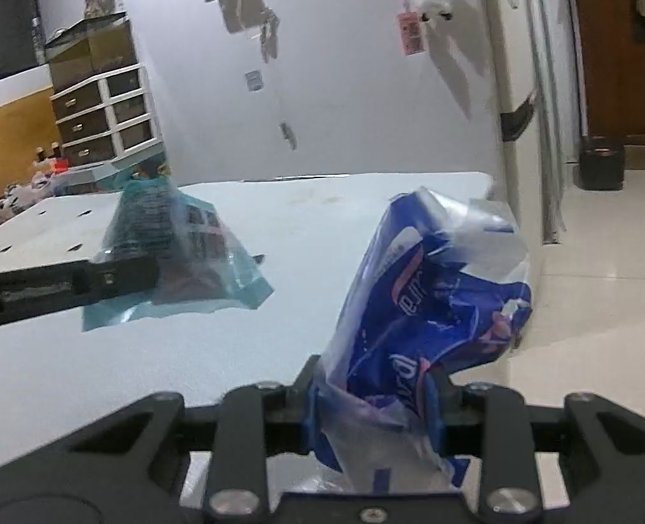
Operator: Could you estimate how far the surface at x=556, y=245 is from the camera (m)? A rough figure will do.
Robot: 1.77 m
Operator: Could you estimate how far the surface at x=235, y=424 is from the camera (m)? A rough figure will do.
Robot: 0.08 m
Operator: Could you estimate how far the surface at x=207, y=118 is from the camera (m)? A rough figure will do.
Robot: 1.44 m
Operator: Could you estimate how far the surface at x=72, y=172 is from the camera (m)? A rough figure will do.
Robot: 1.53 m
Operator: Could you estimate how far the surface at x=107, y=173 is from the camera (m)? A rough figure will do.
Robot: 1.41 m
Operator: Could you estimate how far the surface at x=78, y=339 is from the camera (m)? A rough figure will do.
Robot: 0.42 m
